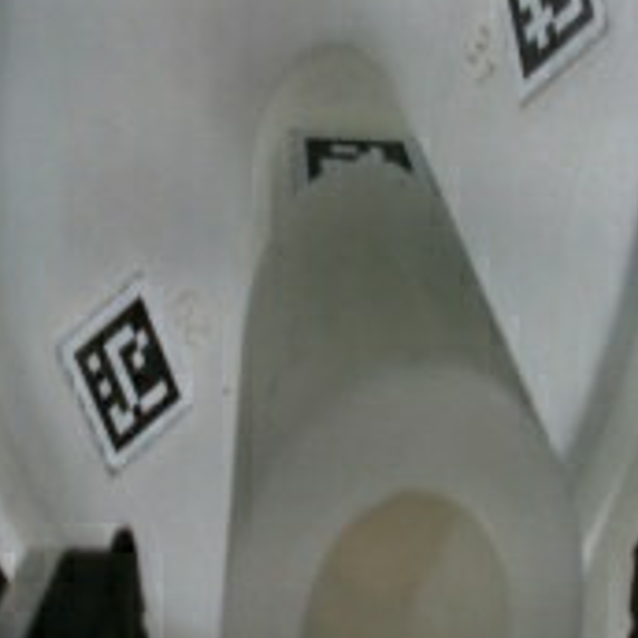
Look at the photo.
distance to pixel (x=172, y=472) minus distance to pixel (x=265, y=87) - 0.9 inches
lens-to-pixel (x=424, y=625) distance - 3.2 inches
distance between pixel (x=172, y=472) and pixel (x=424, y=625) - 4.2 inches
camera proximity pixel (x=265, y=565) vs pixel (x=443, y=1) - Pixel (x=265, y=565)
